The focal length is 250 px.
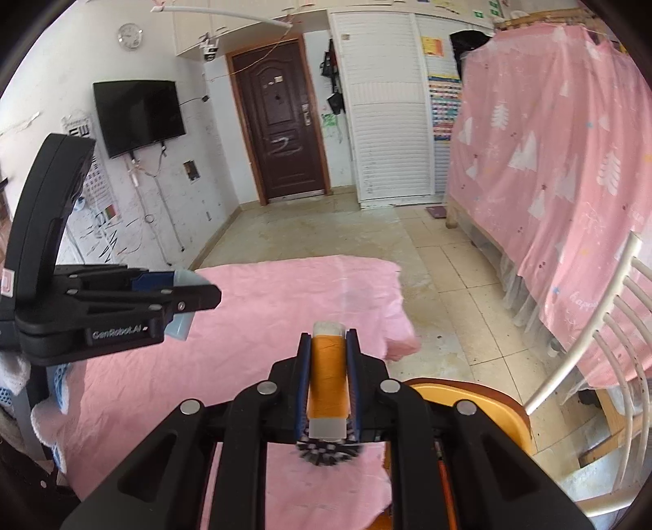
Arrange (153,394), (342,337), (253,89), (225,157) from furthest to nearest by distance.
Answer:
(225,157), (253,89), (153,394), (342,337)

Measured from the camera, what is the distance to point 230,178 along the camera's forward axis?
8.945ft

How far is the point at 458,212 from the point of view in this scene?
5.637 feet

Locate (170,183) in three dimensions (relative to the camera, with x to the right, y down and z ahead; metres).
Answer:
(-1.251, -0.754, 1.618)

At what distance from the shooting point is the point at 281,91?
2216 mm

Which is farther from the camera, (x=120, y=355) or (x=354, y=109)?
(x=354, y=109)

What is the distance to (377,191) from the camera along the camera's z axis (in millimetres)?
2320

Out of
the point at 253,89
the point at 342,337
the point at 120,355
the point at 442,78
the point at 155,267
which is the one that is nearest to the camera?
the point at 342,337

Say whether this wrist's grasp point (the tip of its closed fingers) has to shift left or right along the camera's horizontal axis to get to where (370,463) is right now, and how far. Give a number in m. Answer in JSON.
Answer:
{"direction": "right", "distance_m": 0.029}

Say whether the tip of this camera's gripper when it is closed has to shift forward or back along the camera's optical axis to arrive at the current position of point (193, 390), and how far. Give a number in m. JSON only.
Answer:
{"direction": "forward", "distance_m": 0.070}

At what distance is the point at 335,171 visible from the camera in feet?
9.114

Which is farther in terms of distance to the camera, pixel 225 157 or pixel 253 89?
pixel 225 157

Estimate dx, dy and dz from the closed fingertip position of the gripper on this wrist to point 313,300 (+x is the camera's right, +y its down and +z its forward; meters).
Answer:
(-0.015, -0.012, 0.142)

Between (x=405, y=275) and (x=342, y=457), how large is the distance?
1445mm

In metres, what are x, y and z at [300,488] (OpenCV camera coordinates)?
(-0.018, 0.140, 0.121)

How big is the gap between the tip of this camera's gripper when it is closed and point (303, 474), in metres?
0.098

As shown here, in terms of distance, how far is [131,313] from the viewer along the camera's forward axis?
88mm

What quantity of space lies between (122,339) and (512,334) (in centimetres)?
138.9

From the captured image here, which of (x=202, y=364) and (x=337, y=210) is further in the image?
(x=337, y=210)

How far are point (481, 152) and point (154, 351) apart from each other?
1.740m

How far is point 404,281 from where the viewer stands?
4.790 ft

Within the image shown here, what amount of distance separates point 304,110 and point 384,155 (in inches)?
43.96

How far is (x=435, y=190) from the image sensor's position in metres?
2.271

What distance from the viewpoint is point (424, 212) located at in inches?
85.17

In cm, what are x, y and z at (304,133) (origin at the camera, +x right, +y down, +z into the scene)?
(-25.4, -165.6, 252.7)

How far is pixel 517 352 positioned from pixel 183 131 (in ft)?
9.168

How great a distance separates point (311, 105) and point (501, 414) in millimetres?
2959
